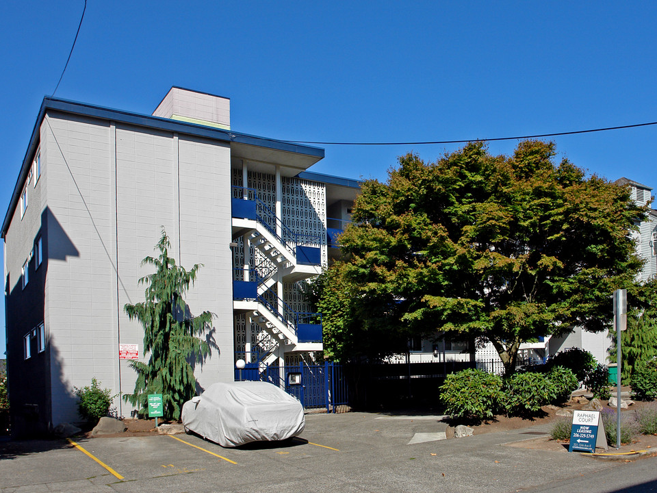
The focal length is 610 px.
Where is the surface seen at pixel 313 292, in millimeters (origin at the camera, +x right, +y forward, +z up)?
(-588, 24307, -1843)

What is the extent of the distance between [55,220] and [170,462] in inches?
356

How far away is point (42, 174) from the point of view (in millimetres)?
18446

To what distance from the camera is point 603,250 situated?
16.2 metres

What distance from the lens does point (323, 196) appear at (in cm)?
2650

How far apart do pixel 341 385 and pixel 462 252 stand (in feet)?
27.7

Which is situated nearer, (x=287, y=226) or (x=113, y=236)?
(x=113, y=236)

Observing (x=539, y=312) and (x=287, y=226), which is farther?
(x=287, y=226)

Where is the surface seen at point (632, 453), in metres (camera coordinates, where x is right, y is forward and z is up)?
(5.26, 10.61, -3.58)

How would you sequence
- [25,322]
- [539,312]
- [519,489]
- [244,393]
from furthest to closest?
[25,322]
[539,312]
[244,393]
[519,489]

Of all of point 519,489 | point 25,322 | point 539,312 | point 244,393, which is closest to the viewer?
point 519,489

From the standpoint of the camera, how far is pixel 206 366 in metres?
19.3

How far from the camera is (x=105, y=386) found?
17524 mm

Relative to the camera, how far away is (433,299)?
15812 mm

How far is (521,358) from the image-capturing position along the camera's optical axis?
3685 centimetres

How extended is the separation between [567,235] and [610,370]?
7.01 m

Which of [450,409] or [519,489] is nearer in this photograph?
[519,489]

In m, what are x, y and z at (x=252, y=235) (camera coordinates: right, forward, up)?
(-2.77, 22.31, 0.39)

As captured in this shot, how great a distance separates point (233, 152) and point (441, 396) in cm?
1202

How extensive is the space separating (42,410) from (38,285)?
3986mm

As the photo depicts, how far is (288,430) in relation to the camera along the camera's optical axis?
42.6 feet

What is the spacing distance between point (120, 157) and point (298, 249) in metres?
7.26

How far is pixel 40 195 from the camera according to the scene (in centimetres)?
1914
